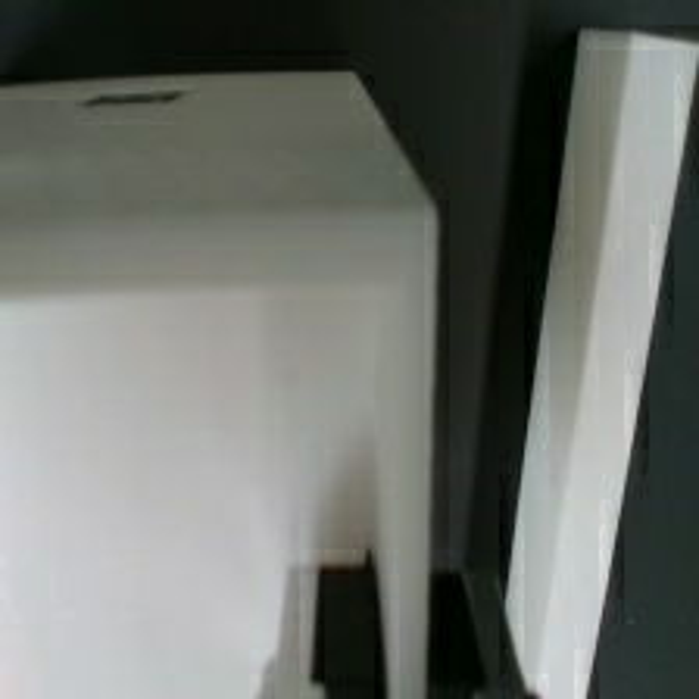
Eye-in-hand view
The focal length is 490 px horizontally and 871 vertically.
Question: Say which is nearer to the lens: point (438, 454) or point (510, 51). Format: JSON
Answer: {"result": "point (510, 51)"}

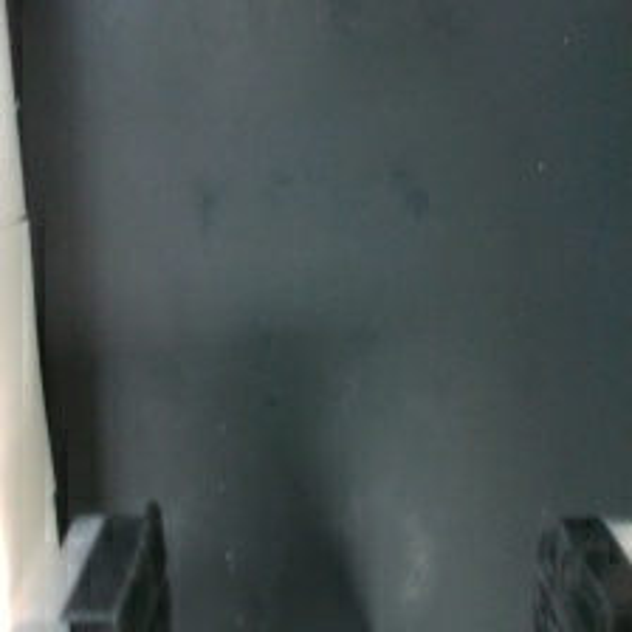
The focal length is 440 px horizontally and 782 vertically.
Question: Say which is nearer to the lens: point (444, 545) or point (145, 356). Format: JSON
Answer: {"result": "point (145, 356)"}

